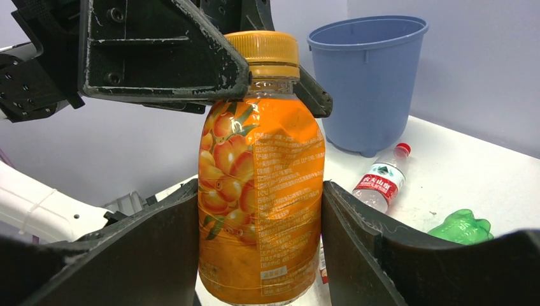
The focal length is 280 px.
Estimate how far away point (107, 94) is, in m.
0.124
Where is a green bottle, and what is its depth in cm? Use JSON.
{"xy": [463, 229], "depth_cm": 39.5}
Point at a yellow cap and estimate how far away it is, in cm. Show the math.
Position in the image: (267, 48)
Edge pixels: (262, 30), (262, 76)
Size in the image = 76 - 30 = 46 px
Actual size ~ 1.8 cm
Distance = focal length * actual size / size in the image = 280 * 1.8 / 46 = 11.0 cm
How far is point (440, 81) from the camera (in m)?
0.685
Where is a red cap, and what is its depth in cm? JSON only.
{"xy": [404, 146], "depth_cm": 60.6}
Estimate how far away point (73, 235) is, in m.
0.368
